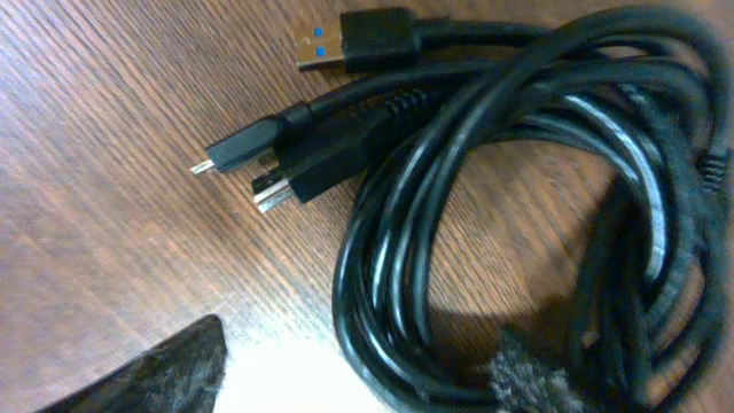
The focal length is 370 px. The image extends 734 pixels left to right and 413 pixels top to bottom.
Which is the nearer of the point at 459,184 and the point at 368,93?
the point at 368,93

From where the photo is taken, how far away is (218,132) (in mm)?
107

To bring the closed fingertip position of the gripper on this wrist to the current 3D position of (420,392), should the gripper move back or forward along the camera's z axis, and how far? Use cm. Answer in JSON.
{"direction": "forward", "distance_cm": 2.3}

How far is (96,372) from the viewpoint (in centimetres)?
11.6

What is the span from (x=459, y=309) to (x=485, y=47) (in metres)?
0.087

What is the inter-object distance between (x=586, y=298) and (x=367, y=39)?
0.343 feet

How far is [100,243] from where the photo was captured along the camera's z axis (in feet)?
0.355

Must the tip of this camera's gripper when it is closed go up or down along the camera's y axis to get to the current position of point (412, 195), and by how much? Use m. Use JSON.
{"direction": "up", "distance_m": 0.037}

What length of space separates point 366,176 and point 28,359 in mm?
117

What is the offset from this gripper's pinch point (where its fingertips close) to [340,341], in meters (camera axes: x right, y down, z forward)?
(-0.008, 0.007, 0.018)

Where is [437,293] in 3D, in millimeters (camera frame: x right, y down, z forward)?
(24, 30, 129)

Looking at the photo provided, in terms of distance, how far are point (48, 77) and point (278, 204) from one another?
0.068 m

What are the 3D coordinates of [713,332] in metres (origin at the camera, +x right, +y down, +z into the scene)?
(0.111, 0.040, 0.118)

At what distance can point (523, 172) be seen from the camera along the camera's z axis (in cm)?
12.4

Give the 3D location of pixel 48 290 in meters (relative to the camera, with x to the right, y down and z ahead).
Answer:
(-0.094, 0.025, 0.109)

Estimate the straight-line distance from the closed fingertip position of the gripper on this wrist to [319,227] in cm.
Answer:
3.8

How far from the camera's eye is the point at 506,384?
95 millimetres

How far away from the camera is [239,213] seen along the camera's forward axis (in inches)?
4.43

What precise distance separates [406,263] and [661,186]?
0.253 feet

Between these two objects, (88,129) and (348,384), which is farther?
(348,384)

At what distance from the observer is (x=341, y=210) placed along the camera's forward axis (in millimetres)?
117

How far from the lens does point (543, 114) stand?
10.5 centimetres

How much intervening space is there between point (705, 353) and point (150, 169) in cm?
18.2

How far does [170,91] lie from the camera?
102mm

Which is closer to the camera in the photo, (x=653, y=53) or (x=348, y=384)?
(x=653, y=53)
